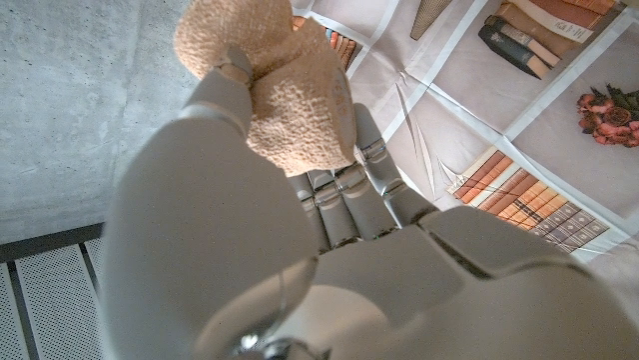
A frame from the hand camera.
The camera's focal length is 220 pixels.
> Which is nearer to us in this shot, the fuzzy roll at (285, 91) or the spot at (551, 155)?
fuzzy roll at (285, 91)
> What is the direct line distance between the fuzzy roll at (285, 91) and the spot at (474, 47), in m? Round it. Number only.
0.44
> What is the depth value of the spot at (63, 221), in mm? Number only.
1030
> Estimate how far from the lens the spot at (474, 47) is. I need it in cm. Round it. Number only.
38
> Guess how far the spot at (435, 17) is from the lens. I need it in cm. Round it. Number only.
42
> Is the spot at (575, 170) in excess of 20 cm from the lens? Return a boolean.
true
